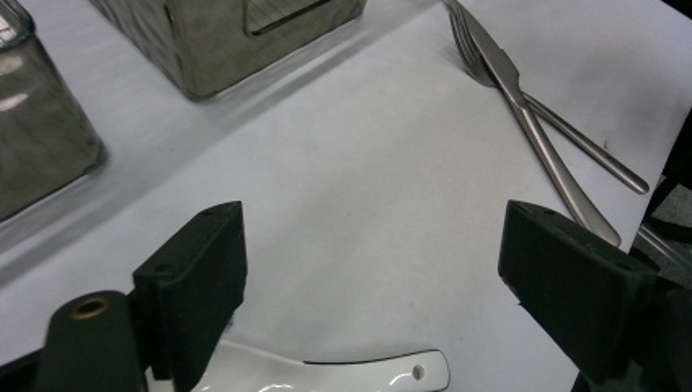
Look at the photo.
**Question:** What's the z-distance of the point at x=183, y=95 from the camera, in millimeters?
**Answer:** 199 mm

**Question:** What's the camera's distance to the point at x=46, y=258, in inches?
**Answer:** 5.9 in

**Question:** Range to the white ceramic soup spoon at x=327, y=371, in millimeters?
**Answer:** 149 mm

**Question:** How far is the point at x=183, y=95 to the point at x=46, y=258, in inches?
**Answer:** 4.1 in

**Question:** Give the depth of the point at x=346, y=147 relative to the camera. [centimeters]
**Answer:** 21.0 cm

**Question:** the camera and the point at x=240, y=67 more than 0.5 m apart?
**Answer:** no

